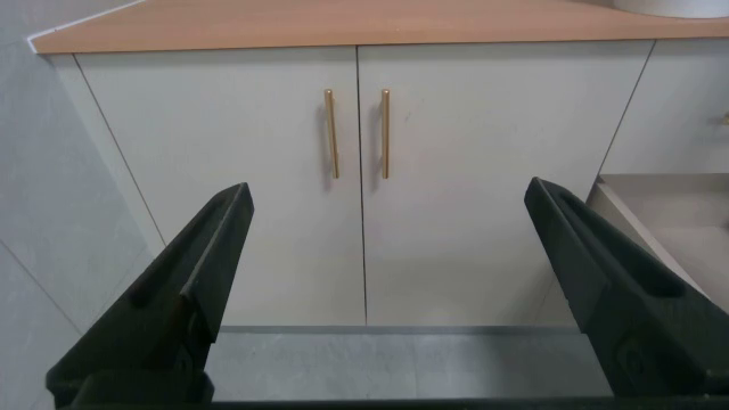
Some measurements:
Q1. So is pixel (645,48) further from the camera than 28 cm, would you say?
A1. yep

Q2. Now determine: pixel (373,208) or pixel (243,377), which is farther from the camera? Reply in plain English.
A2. Looks like pixel (243,377).

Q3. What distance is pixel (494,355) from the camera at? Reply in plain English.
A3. Maybe 94.1 cm.

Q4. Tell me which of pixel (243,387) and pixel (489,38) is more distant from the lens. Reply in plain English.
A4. pixel (243,387)

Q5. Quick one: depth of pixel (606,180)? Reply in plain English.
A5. It's about 64.4 cm away.

